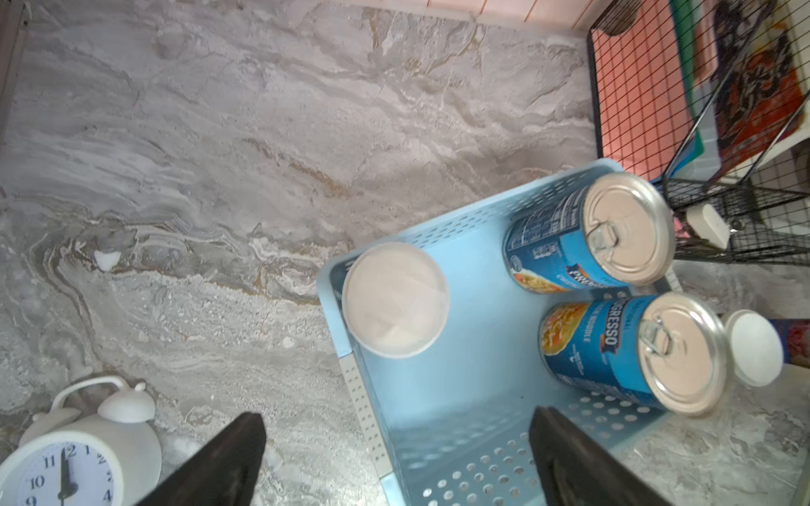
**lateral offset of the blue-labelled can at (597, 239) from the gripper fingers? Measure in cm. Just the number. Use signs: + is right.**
14.8

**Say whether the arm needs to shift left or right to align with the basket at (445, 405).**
right

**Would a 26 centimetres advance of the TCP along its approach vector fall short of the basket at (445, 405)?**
no

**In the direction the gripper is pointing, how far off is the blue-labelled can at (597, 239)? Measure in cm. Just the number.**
13.1

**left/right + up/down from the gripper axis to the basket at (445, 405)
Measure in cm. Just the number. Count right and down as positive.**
[4.6, 16.1]

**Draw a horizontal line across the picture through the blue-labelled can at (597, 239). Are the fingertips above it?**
no

